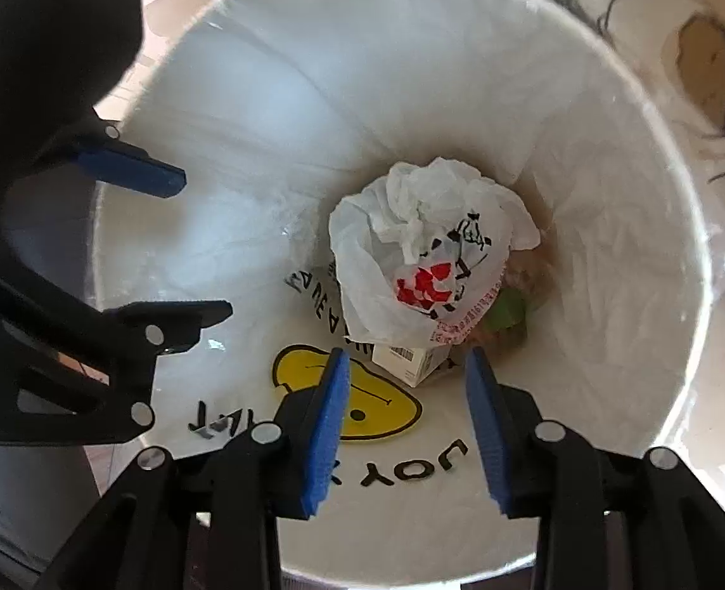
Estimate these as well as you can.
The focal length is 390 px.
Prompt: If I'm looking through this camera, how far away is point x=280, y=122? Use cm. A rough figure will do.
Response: The camera is 22 centimeters from point x=280, y=122.

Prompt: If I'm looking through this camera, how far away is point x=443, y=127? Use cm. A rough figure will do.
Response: The camera is 24 centimeters from point x=443, y=127.

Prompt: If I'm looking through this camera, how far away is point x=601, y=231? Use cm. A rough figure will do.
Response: The camera is 14 centimeters from point x=601, y=231.

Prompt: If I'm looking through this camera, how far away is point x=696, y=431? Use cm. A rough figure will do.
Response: The camera is 29 centimeters from point x=696, y=431.

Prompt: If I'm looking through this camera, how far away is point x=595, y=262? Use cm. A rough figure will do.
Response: The camera is 16 centimeters from point x=595, y=262.

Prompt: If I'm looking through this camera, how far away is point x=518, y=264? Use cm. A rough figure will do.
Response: The camera is 30 centimeters from point x=518, y=264.

